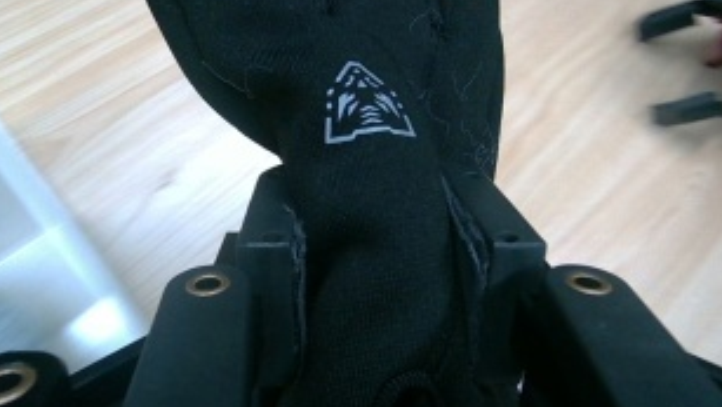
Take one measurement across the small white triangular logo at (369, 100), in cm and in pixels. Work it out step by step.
True size ~ 1.4 cm
Edge pixels: (325, 104), (398, 98)
Apparent size = sqrt((398 - 325)**2 + (104 - 98)**2) = 73 px
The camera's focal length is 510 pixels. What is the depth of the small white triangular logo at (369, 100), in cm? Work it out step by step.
Depth = focal length * true size / apparent size = 510 * 1.4 / 73 = 9.8 cm
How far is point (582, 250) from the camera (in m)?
0.338
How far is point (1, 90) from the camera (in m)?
0.325
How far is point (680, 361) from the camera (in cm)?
6.1
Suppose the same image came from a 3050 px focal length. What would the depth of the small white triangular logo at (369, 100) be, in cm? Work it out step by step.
Depth = focal length * true size / apparent size = 3050 * 1.4 / 73 = 58.5 cm
